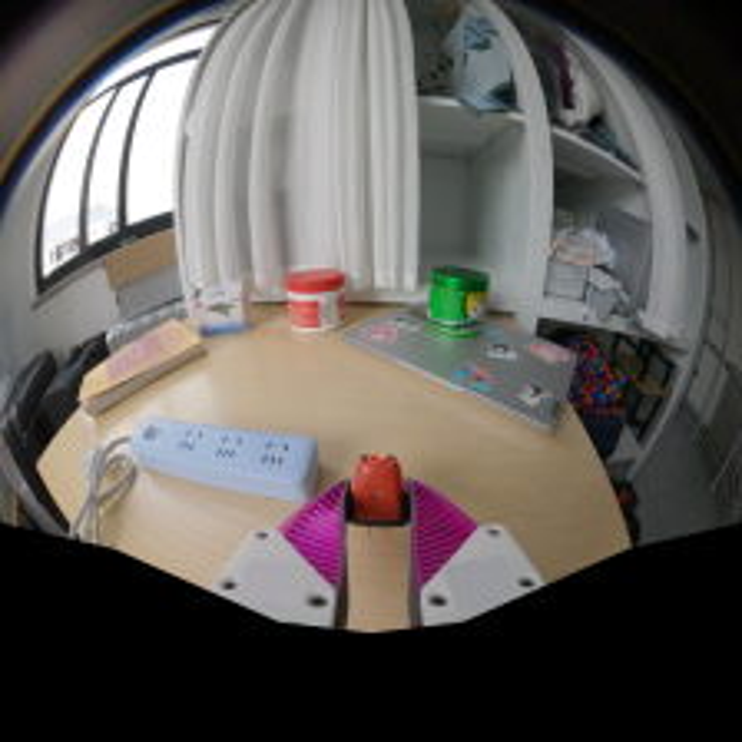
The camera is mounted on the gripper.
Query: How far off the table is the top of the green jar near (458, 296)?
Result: 10.1 centimetres
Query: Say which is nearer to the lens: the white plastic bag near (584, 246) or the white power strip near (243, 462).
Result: the white power strip
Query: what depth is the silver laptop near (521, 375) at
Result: 31.9 centimetres
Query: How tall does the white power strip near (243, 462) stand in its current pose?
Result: 3.4 centimetres
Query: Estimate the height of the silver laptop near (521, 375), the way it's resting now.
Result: 1.9 centimetres
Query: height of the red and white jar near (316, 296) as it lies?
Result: 8.8 centimetres
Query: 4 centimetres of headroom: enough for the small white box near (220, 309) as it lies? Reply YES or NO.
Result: NO
